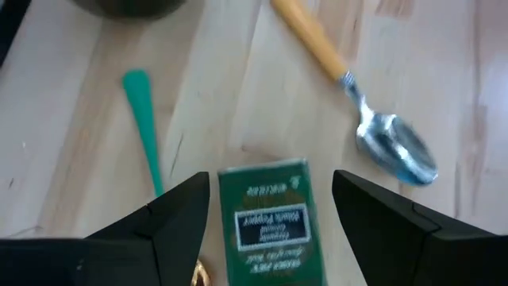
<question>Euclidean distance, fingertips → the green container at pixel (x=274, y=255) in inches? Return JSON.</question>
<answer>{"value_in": 2.5}</answer>
